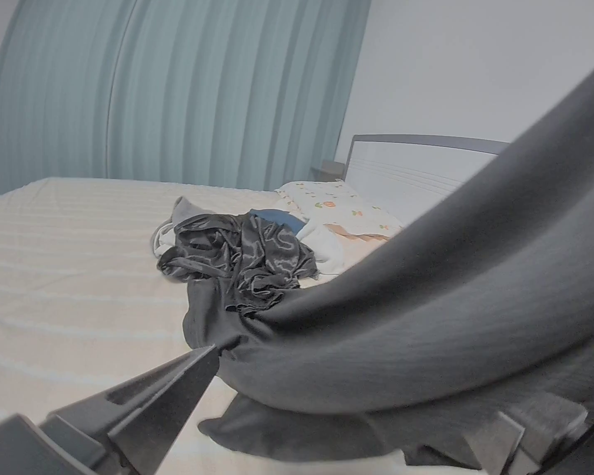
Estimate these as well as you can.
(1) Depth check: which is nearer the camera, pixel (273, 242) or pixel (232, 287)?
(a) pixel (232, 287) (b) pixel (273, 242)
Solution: a
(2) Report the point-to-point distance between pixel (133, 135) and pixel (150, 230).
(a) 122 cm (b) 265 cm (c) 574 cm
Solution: a
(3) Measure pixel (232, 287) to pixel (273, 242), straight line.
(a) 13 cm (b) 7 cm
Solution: a
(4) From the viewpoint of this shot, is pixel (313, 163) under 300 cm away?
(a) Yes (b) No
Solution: a
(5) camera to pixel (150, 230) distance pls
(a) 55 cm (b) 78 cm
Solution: a
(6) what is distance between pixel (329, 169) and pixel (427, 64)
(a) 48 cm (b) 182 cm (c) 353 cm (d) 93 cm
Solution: d
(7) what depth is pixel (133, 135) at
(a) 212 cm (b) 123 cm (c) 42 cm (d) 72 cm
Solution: b
